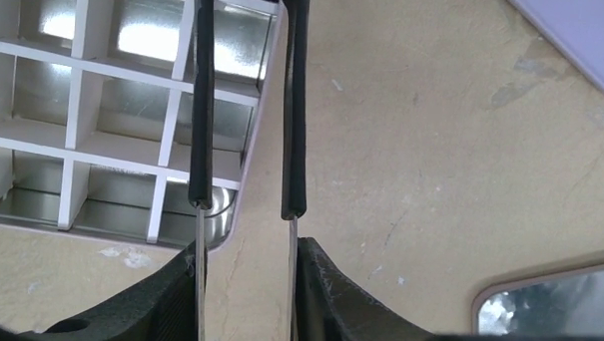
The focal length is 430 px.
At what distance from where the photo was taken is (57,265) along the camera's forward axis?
0.283m

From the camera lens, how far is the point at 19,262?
0.278 metres

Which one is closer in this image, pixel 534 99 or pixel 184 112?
pixel 184 112

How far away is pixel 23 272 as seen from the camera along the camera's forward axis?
28.1 centimetres

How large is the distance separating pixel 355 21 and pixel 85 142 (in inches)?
6.75

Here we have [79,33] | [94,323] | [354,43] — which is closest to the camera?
[94,323]

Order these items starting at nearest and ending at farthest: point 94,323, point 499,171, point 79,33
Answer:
point 94,323, point 79,33, point 499,171

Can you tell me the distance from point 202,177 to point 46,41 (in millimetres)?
177

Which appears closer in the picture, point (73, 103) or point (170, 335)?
point (170, 335)

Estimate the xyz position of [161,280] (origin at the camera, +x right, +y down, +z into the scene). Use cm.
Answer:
(-3.4, 2.6, 10.0)

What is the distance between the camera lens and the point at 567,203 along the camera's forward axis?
1.077ft

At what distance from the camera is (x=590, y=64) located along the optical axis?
29.2cm

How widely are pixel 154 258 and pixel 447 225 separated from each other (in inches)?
8.33

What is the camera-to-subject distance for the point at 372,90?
10.95 inches

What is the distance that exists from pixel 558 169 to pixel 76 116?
12.50 inches

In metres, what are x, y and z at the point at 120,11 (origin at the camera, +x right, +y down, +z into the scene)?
(-0.102, -0.089, 0.235)

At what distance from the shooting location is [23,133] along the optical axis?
21.6cm

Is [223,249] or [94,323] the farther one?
[223,249]

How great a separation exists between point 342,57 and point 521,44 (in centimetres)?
11.8

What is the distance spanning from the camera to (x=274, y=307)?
31.9cm

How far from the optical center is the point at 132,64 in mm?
225

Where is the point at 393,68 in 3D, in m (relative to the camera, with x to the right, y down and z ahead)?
(0.058, -0.065, 0.275)

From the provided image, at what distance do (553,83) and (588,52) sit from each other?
0.027 metres
